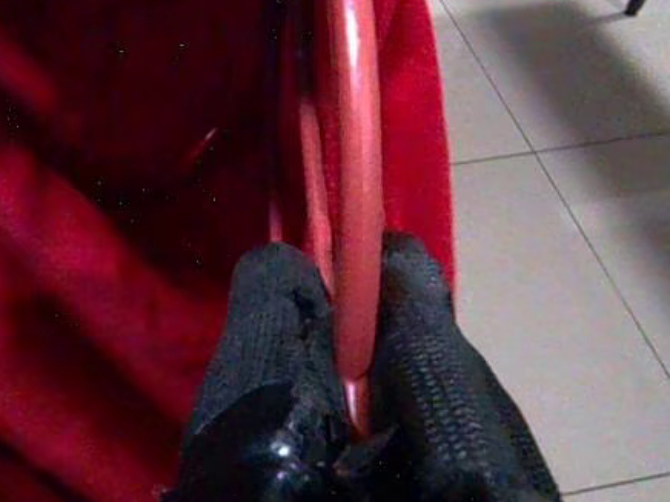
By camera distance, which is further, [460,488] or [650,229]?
[650,229]

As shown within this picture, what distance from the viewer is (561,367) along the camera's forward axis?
875mm

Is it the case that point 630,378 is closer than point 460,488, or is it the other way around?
point 460,488

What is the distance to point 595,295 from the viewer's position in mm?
933

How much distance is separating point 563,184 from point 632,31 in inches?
17.63

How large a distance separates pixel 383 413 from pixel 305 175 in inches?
2.11

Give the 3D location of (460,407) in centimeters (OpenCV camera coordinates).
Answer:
(1.2, 1.5, 6.3)

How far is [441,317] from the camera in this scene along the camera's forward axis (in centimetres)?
7.5

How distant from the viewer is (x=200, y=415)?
0.065m

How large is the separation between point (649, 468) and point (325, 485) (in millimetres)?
878

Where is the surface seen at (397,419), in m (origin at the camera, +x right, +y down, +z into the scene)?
(0.006, 0.017, 0.065)

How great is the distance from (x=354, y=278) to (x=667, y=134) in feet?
3.899

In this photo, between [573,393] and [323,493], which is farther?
[573,393]

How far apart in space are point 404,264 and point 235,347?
2.8cm

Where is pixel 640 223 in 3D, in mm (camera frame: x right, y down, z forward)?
(469, -45, 1000)

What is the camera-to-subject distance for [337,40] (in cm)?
7.0

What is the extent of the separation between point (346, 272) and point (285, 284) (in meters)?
0.011

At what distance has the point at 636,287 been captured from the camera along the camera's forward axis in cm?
94.3

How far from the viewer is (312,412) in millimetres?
62

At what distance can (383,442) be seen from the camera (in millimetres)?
64

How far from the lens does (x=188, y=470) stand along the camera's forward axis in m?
0.062
